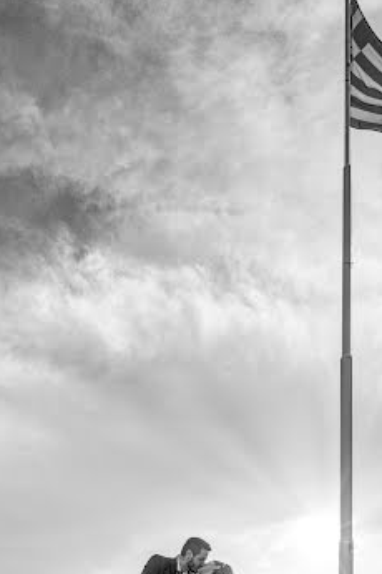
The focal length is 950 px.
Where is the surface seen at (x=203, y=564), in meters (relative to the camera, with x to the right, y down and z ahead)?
(0.12, 2.71, 9.20)

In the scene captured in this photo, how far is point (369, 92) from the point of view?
1488cm

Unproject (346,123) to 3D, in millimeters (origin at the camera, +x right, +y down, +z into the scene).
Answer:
(2373, -2500, 14739)

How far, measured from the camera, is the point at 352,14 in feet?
50.0

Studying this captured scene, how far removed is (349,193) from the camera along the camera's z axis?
14220mm

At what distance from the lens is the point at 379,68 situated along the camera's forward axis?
590 inches

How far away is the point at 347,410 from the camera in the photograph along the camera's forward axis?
42.6 ft

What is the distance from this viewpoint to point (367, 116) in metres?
14.8

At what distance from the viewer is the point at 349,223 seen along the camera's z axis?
14.0 m

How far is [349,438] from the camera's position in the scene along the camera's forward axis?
1288 centimetres

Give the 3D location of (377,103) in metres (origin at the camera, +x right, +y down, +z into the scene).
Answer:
(2.88, -2.83, 14.87)

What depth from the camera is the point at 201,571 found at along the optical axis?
9.12 m
